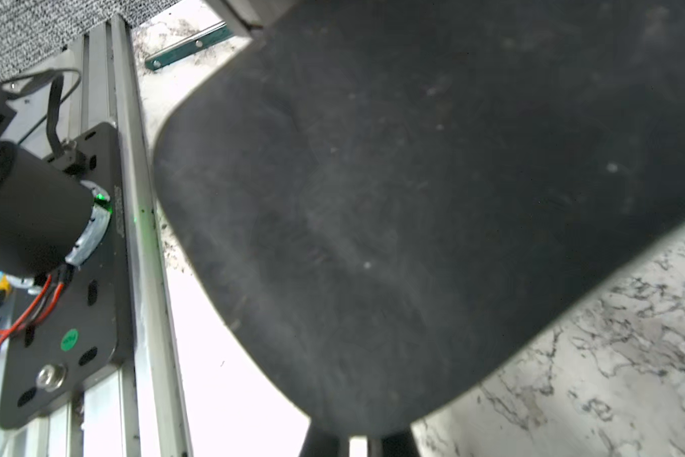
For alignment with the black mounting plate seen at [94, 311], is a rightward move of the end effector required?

no

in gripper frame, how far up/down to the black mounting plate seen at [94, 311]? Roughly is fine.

down: 0.06 m

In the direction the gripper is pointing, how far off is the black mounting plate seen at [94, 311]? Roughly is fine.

0.08 m

